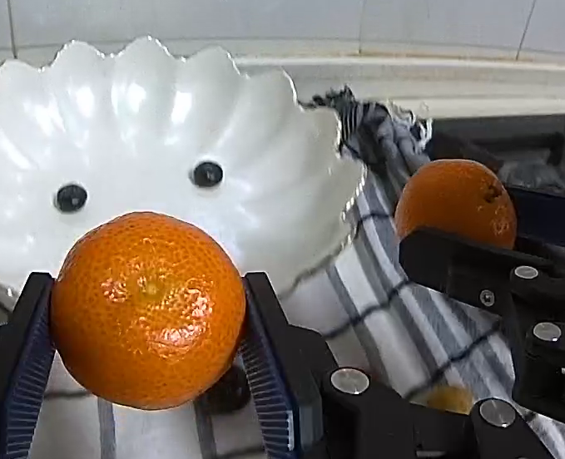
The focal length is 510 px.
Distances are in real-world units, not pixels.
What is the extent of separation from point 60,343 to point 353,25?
466mm

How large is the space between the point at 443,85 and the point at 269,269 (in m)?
0.368

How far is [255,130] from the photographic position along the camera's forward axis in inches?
16.07

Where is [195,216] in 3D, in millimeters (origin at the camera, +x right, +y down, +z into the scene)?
(-61, -9, 357)

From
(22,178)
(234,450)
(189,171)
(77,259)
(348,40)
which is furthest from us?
(348,40)

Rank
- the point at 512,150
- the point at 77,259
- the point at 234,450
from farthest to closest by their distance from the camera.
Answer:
the point at 512,150
the point at 234,450
the point at 77,259

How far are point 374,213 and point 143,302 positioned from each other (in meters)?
0.302

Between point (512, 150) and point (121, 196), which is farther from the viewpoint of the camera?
point (512, 150)

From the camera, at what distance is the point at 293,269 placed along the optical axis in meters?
0.297

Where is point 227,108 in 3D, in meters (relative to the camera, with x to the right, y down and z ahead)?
(-0.045, -0.100, 0.416)

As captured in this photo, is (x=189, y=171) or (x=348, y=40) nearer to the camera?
(x=189, y=171)

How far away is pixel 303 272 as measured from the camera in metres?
0.274

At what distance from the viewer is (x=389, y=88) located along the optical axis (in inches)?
21.22

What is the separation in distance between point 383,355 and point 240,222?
0.136m

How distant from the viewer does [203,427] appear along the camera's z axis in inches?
10.14

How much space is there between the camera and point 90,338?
95mm

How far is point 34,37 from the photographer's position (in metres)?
0.382

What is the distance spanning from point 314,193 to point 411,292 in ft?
0.314

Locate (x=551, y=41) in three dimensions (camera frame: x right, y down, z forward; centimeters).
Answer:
(38.8, -23.2, 60.4)

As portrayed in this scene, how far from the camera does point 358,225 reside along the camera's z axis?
380 mm

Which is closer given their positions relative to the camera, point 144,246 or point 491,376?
point 144,246

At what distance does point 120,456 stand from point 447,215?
191 mm

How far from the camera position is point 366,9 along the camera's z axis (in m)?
0.478
